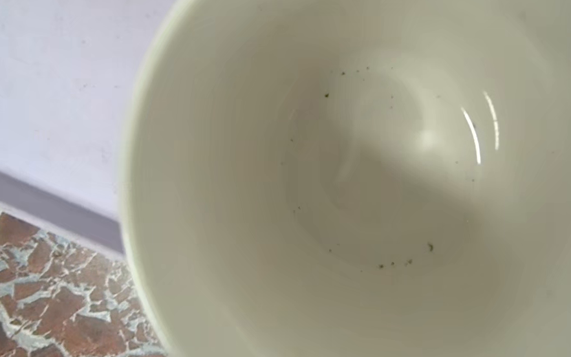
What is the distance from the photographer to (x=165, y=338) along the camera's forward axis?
76 mm

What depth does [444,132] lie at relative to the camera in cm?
13.8

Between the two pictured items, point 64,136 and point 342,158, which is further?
point 64,136

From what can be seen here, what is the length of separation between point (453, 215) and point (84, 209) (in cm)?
13.3

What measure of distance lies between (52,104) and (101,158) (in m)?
0.027

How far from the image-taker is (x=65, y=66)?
17.2 cm

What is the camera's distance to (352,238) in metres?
0.148

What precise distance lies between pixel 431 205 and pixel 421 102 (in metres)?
0.032

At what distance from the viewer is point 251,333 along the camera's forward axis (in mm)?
86

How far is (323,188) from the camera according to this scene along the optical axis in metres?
0.149

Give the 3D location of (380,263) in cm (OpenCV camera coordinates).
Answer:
(3.3, 2.7, 14.6)

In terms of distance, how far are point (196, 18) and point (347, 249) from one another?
0.094 metres

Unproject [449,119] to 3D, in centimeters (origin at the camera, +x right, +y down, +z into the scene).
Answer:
(5.4, -1.8, 13.5)

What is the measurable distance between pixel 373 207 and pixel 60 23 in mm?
131

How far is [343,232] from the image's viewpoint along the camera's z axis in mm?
148

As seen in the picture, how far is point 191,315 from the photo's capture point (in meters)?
0.080

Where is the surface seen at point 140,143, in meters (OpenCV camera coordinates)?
(-0.023, -0.006, 0.075)

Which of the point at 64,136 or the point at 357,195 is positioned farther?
the point at 64,136

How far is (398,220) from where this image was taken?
14.5 centimetres
